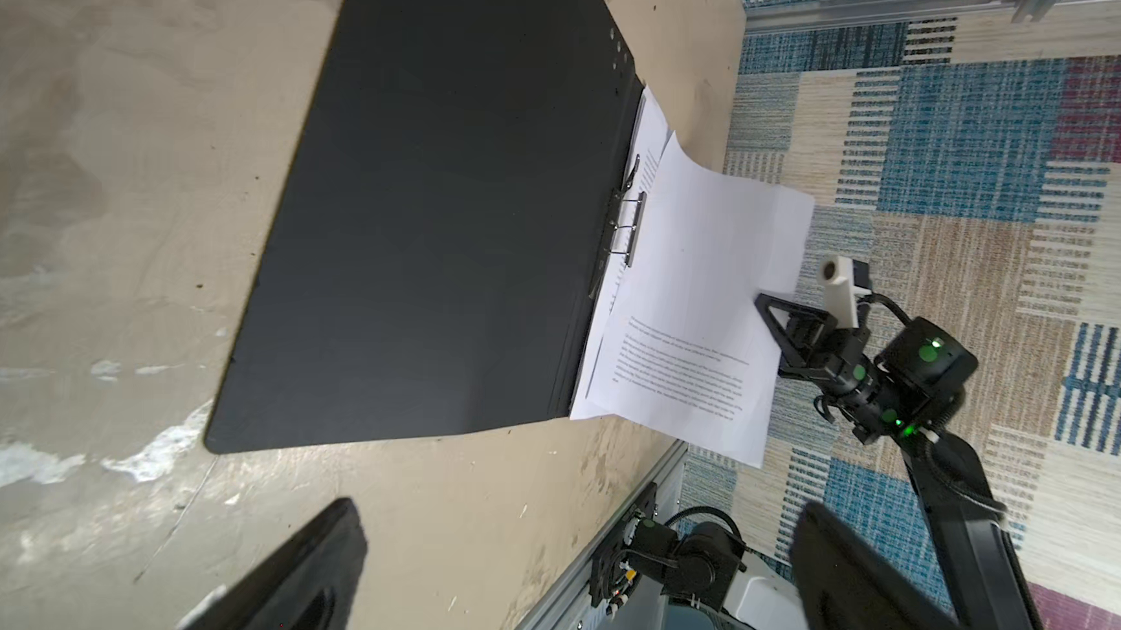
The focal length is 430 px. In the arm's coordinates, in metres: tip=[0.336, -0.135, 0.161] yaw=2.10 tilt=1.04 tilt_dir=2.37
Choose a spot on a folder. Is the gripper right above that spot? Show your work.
Folder: at (444, 205)
Going straight down, the gripper lands at: (251, 369)
Gap right in the image ≈ 0.096 m
Gap up in the image ≈ 0.053 m
Image right, in the arm's axes = (cos(yaw), sin(yaw)) = (cos(2.10), sin(2.10)) = (-0.505, 0.863)
Image up, in the arm's axes = (-sin(yaw), cos(yaw)) = (-0.863, -0.505)
Move = gap right × image right + gap up × image up = 0.096 × (-0.505, 0.863) + 0.053 × (-0.863, -0.505) = (-0.094, 0.056) m
New position = tip + move = (0.336, -0.135) + (-0.094, 0.056) = (0.242, -0.079) m
Distance to move = √((-0.094)² + 0.056²) = 0.109 m
Lined up (within 0.02 m)? 0.109 ≥ 0.02, so no
